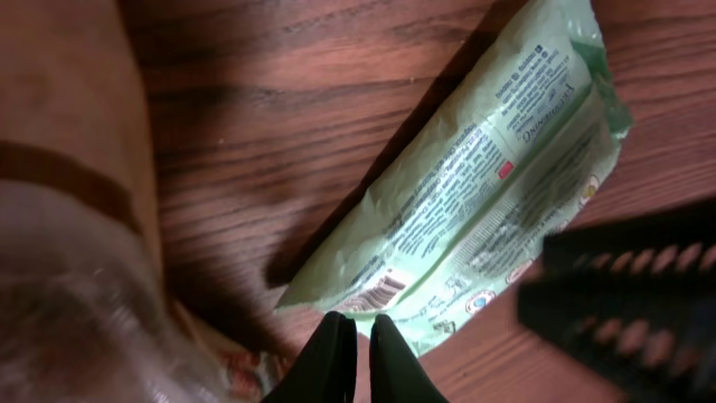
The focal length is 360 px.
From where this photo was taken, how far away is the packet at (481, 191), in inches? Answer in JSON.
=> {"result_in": 4.4}
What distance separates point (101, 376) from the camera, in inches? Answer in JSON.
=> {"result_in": 2.8}
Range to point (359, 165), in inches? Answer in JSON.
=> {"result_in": 4.6}
